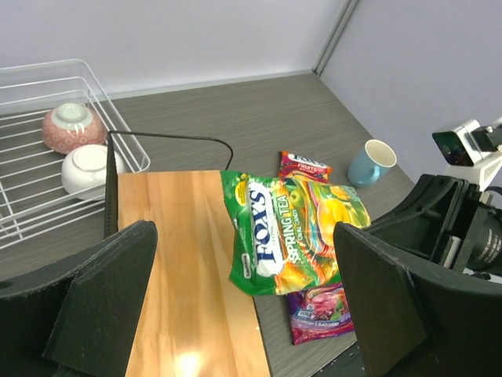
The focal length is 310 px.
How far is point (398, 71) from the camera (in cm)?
83.9
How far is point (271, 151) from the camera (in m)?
0.761
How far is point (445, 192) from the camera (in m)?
0.275
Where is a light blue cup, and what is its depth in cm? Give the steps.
Pixel: (375, 159)
Endpoints: (351, 182), (387, 146)
Size in pixels = sqrt((387 - 351)^2 + (182 - 146)^2) = 51 px
Physical size: about 12.1 cm
Distance from the camera = focal length * physical size / size in pixels = 310 * 12.1 / 51 = 73.5 cm
